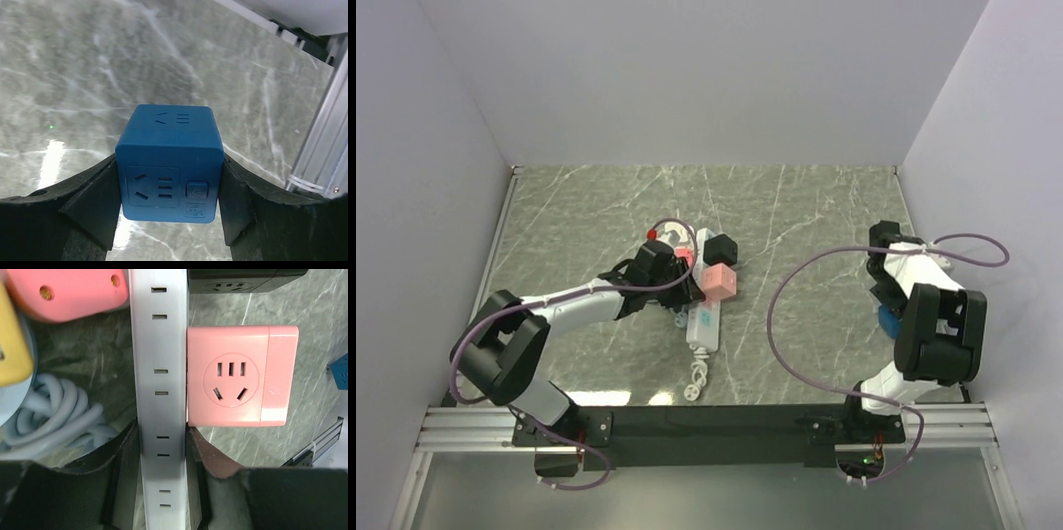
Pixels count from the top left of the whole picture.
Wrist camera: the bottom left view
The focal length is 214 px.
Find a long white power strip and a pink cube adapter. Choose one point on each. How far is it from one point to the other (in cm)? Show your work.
Long white power strip: at (160, 378), depth ≈ 12.0 cm
Pink cube adapter: at (242, 383), depth ≈ 11.8 cm
Offset in the image plane ≈ 4.6 cm
Depth offset = 12.0 - 11.8 = 0.2 cm
Straight-line distance = sqrt(offset in the image plane^2 + depth offset^2) = sqrt(4.6^2 + 0.2^2) = 4.6 cm
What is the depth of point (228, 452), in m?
0.306
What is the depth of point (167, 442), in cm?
13.3
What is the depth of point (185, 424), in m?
0.134
